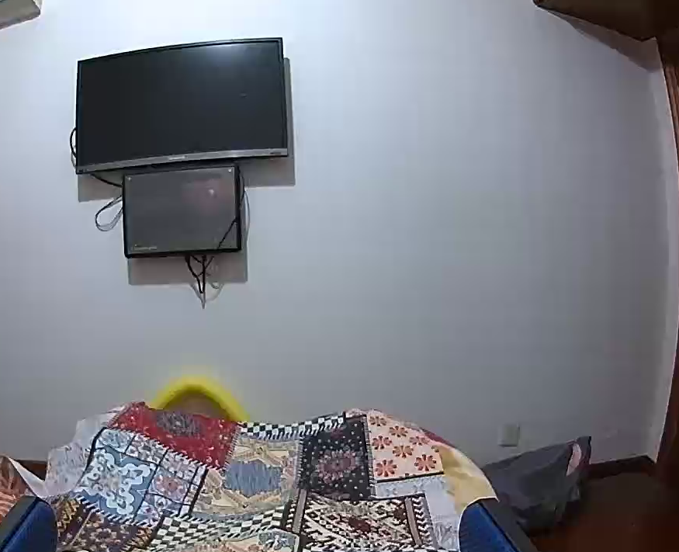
What's the z-distance of the spot at <84, 62> from the camera?
A: 74 cm
B: 143 cm
C: 39 cm
Answer: B
What's the length of the vector from the spot at <310, 414> to the spot at <431, 182>?
A: 93 cm
B: 34 cm
C: 155 cm
D: 56 cm
Answer: A
I'm wondering how far the spot at <84, 62> is from the spot at <112, 543>.
A: 157 cm
B: 288 cm
C: 529 cm
Answer: A
Report the point-to-point distance between the spot at <112, 541> and the spot at <221, 333>.
A: 57 cm
B: 107 cm
C: 30 cm
D: 203 cm
Answer: B
Report the depth difference of the spot at <431, 182> with respect to the spot at <112, 543>.
A: 113 cm
B: 199 cm
C: 350 cm
Answer: A
Quick one: depth of the spot at <213, 27>?
A: 87 cm
B: 155 cm
Answer: B
Check whether the spot at <112, 541> lies at a greater depth than the spot at <310, 414>.
A: No
B: Yes
Answer: A
the depth at the spot at <221, 333>?
A: 160 cm
B: 36 cm
C: 76 cm
D: 336 cm
Answer: A
